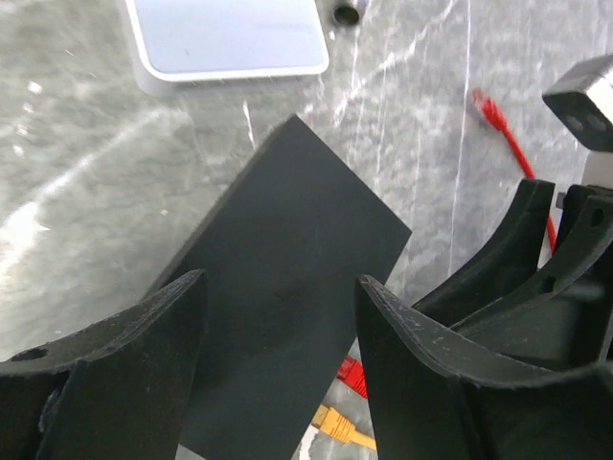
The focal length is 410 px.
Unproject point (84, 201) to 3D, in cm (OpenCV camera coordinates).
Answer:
(-10.1, -1.3, 18.5)

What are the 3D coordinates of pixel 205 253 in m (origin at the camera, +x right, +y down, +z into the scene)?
(-0.046, 0.011, 0.186)

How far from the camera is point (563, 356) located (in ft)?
0.607

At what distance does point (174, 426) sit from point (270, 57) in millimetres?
179

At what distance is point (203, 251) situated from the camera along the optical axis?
0.186 metres

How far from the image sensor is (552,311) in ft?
0.590

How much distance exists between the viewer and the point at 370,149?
271 mm

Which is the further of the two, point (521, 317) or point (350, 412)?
point (350, 412)

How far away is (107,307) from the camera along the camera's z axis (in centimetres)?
18.5

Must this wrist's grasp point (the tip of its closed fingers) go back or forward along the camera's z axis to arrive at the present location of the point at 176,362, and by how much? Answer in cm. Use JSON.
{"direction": "back", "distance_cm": 3.8}

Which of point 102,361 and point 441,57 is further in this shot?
point 441,57

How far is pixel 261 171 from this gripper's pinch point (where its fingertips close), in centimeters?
7.4

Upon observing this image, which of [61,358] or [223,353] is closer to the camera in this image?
[61,358]

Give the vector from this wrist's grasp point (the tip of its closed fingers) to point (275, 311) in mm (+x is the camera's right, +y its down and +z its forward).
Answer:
(-6, 21, 52)

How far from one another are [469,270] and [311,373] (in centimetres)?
10.1

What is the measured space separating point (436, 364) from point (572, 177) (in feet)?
1.307

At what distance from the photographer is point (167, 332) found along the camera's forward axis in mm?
102

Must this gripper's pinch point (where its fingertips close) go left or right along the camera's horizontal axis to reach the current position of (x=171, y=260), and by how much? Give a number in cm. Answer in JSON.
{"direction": "left", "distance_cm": 5.5}

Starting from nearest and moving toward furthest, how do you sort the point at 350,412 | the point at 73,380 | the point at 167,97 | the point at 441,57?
the point at 73,380 < the point at 167,97 < the point at 350,412 < the point at 441,57

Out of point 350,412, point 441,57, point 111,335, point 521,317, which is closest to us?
point 111,335

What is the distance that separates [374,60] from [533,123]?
0.177 m

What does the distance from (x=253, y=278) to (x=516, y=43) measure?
332mm

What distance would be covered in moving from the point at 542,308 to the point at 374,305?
109 mm

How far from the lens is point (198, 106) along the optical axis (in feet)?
0.711

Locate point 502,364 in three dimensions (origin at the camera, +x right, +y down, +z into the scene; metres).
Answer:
(0.034, 0.023, 0.072)

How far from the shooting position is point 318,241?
0.708 ft

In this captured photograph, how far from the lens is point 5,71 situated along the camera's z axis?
17.5 cm
